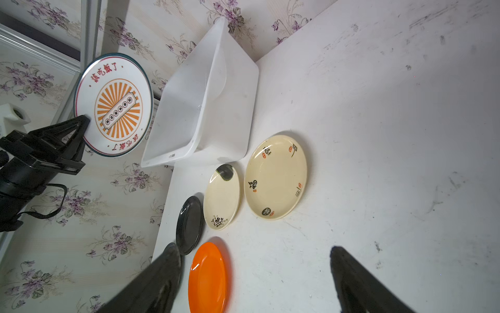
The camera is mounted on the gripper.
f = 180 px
<question>Is the small cream plate seen at (276, 167) located right or left of the gripper in the camera view?</question>
<answer>right</answer>
<question>Based on the image, should the gripper go left or right to retreat from the white plastic bin seen at (200, 131)?</question>
<answer>right</answer>
<question>Suppose the gripper extends 60 cm forward. Do the fingertips end up beyond the point level with the white plastic bin seen at (200, 131)?</question>
<answer>yes</answer>
